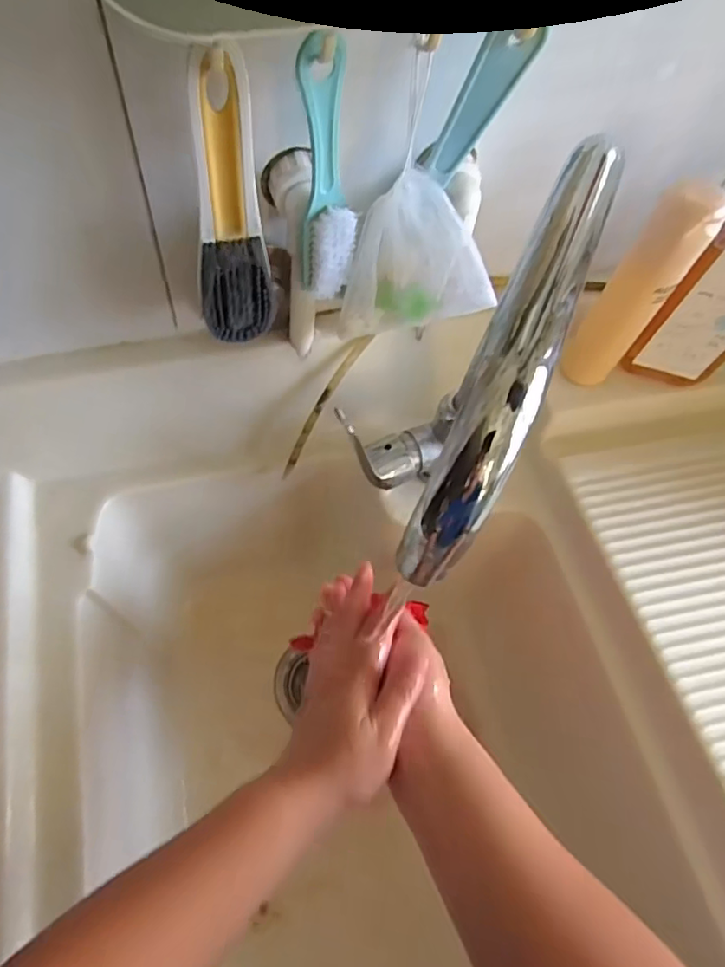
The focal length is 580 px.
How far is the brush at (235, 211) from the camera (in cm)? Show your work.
Edge pixels: (226, 42), (239, 343)
Physical size across the view ≈ 18.2 cm
Size in pixels = sqrt((239 - 226)^2 + (343 - 42)^2) = 301 px
Distance from the camera = focal length * physical size / size in pixels = 580 * 18.2 / 301 = 35.1 cm
